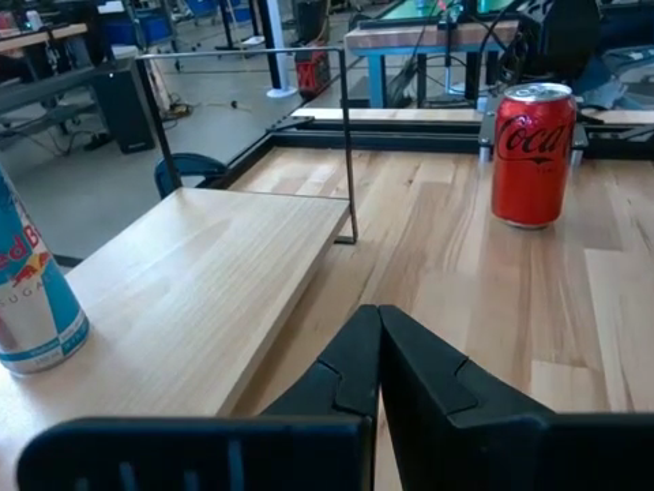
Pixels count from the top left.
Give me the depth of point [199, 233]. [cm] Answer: 39.2 centimetres
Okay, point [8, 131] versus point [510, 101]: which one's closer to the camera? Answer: Point [510, 101]
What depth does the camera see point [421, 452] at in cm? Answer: 6.9 centimetres
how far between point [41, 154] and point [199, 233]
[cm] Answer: 397.5 centimetres
